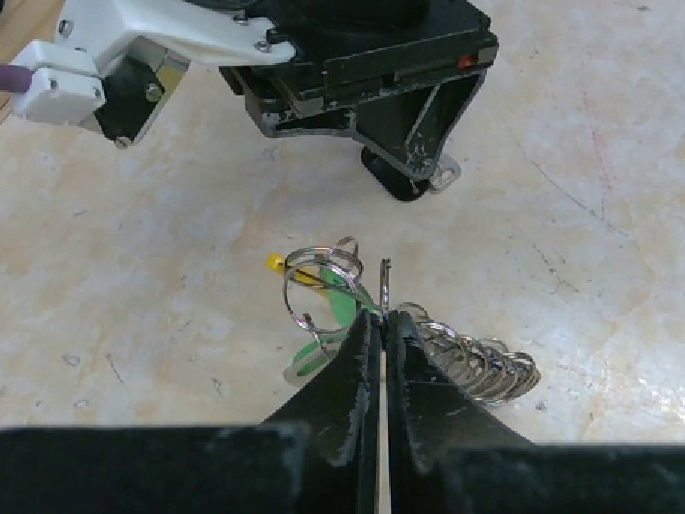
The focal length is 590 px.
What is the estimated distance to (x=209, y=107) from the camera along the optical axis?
1.229 ft

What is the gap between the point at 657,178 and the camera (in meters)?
0.29

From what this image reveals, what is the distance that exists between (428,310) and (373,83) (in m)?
0.12

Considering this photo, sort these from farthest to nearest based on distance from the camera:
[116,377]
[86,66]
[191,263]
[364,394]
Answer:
[191,263], [116,377], [86,66], [364,394]

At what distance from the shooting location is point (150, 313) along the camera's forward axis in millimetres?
310

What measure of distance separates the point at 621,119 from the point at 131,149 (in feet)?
0.95

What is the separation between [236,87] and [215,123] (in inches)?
5.71

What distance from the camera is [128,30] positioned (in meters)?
0.17

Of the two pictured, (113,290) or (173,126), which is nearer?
(113,290)

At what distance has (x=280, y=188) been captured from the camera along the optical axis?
1.094 ft

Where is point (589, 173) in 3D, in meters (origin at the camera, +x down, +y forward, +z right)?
(-0.044, 0.302, 0.131)

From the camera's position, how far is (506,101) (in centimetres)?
33.4

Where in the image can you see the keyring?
(320, 269)

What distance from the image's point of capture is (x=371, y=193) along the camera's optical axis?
1.053ft

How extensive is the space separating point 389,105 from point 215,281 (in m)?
0.13

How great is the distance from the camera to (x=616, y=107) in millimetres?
319

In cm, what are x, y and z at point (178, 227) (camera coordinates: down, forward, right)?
(-1.6, 33.3, -9.1)

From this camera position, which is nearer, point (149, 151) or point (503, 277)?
point (503, 277)
